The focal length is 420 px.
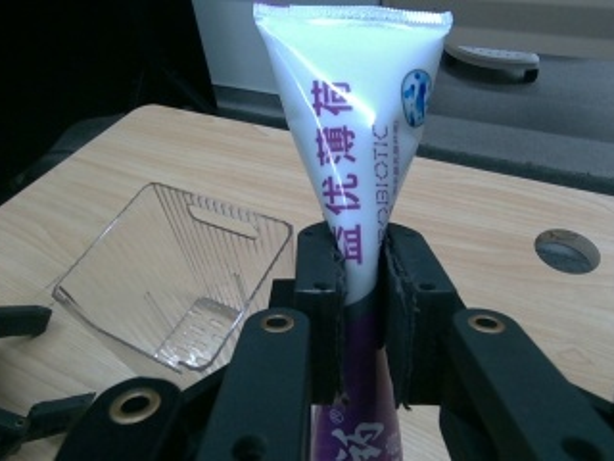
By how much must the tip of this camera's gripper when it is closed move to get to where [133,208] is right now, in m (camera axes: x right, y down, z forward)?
(-0.121, -0.020, 0.154)

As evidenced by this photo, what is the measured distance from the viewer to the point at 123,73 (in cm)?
161.1

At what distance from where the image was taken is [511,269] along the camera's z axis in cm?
33.5

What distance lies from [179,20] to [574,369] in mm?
1360

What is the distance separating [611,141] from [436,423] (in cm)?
145.7

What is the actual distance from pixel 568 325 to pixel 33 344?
0.412 m

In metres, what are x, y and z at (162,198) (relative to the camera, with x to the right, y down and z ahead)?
(-0.095, -0.021, 0.276)

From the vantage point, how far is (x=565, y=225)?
36.1 cm

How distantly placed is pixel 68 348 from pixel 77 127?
1.523 m

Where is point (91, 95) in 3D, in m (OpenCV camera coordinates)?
(-0.806, -0.506, 1.575)

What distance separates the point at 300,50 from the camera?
0.253 ft

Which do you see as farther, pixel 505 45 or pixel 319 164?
pixel 505 45

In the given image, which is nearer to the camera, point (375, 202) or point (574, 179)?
point (375, 202)

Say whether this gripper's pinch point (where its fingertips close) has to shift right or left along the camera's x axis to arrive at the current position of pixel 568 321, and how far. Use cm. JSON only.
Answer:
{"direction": "right", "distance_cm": 18.0}

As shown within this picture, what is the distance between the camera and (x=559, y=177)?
122.8cm

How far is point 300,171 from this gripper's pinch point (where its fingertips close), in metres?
0.347

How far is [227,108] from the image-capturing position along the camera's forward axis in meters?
1.726

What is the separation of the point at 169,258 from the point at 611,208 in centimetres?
38.3

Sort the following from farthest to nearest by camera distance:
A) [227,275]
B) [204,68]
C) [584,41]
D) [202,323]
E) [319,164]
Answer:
[204,68]
[584,41]
[202,323]
[227,275]
[319,164]

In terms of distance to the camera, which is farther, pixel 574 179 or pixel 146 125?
pixel 574 179

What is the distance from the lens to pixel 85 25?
1459 millimetres

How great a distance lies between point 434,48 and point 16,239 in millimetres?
469

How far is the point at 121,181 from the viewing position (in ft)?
1.555

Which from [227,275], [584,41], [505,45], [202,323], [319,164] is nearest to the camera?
[319,164]

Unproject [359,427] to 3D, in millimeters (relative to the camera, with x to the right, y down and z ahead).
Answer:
(12, 46, 96)

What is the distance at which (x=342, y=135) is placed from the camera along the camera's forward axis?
0.080m

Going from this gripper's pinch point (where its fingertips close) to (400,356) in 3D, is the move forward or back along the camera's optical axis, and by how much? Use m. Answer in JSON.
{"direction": "back", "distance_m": 0.031}
